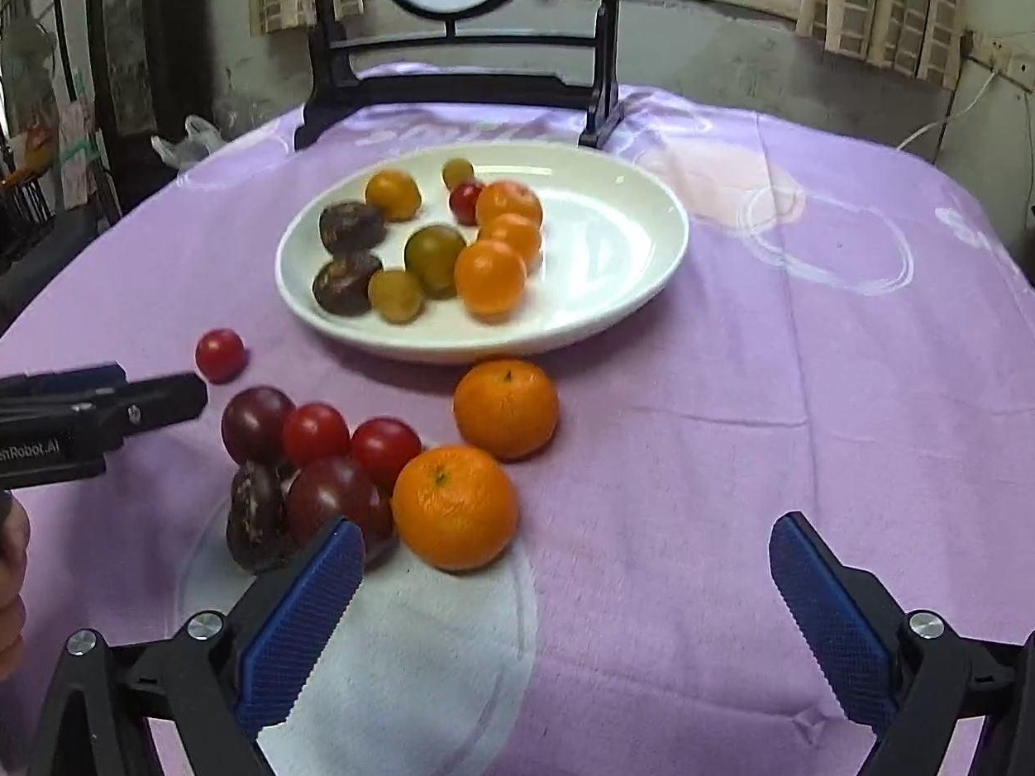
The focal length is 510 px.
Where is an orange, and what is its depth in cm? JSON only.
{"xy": [454, 506], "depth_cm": 16.1}
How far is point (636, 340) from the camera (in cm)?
26.8
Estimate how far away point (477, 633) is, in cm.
16.1
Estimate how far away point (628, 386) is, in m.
0.246
